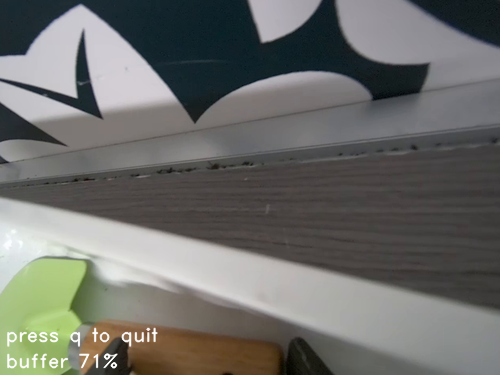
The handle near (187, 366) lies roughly 1.6 centimeters from the fingertips.
